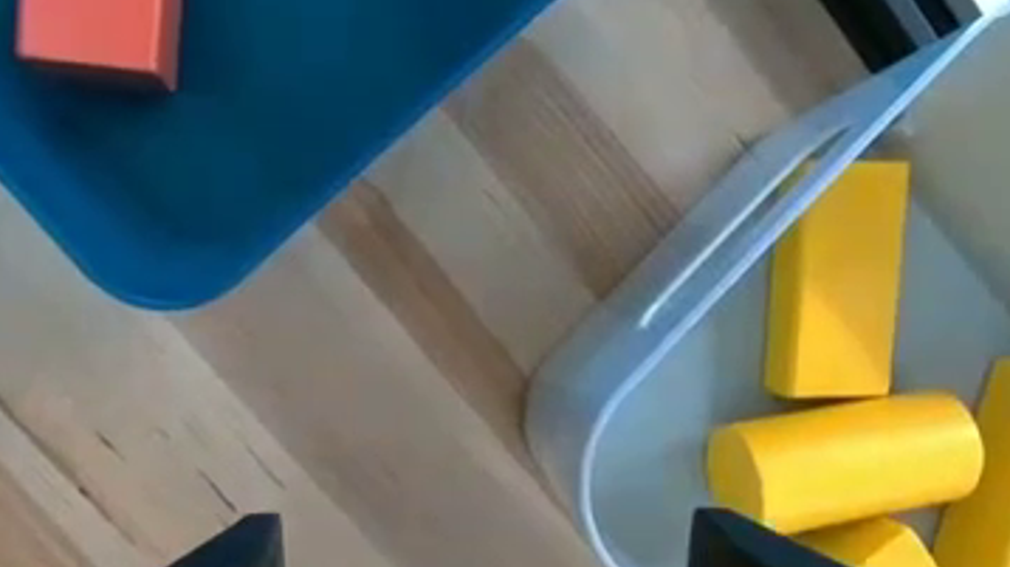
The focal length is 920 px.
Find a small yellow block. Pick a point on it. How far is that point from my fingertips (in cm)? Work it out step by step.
Where the fingertips would meet: at (499, 548), depth ≈ 10.9 cm
Small yellow block: at (816, 469), depth ≈ 22.5 cm
Ahead = object depth - fingertip depth = 22.5 - 10.9 = 11.6 cm
Right of the fingertips ≈ 8.9 cm
Down from the fingertips ≈ 0.1 cm
Total distance = √(ahead² + right² + down²) = √(11.6² + 8.9² + 0.1²) = 14.6 cm
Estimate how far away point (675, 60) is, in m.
0.24
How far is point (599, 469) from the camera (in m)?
0.26
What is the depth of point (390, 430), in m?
0.25
